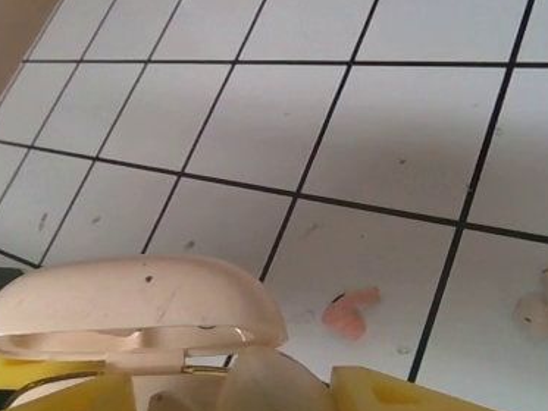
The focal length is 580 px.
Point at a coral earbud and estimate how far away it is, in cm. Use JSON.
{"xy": [348, 307], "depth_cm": 30.0}
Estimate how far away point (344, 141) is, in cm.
35.9
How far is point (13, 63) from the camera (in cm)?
66.0
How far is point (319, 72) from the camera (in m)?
0.397
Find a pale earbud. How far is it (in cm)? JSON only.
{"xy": [539, 304], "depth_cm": 25.7}
